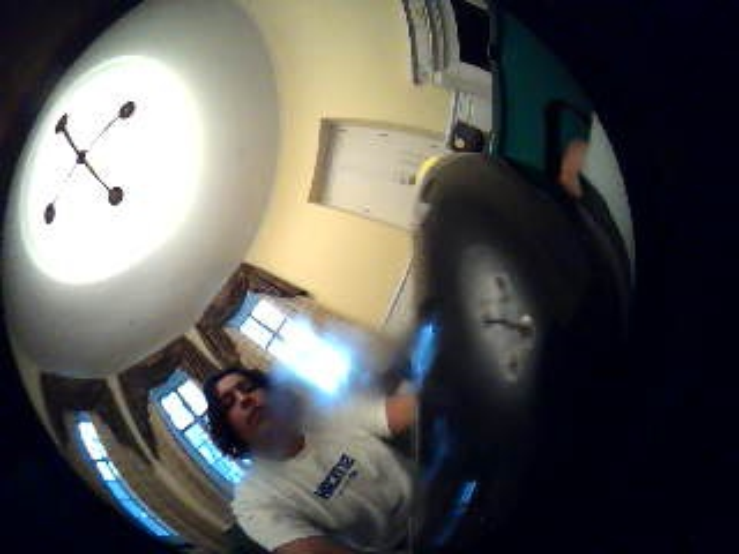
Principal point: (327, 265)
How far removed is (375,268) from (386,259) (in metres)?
0.210

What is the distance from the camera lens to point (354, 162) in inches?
103.50

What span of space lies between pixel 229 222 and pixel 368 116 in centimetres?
286.4

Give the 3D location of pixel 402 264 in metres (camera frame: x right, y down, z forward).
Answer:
(1.042, -0.009, 2.362)

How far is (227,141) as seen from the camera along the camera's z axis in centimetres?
231.8

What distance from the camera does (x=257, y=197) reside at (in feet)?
10.486

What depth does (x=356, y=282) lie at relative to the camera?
8.543ft

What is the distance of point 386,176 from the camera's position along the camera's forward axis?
95.92 inches

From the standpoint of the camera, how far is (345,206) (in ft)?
9.199

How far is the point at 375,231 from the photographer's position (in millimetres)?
2515

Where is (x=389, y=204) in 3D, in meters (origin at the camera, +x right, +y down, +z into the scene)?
(0.909, -0.900, 2.484)

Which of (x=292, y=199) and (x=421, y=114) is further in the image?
(x=292, y=199)

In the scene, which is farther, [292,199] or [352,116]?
[292,199]

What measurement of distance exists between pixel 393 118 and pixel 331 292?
105.35 inches

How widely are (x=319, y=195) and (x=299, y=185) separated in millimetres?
419

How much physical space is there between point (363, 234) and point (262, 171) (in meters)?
2.252

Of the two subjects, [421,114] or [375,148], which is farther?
[375,148]

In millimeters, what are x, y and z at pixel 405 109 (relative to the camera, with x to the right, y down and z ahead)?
(1024, -2058, 1741)

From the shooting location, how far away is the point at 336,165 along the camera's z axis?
109.23 inches

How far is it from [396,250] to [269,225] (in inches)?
92.67

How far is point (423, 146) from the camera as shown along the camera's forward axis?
2.081 m
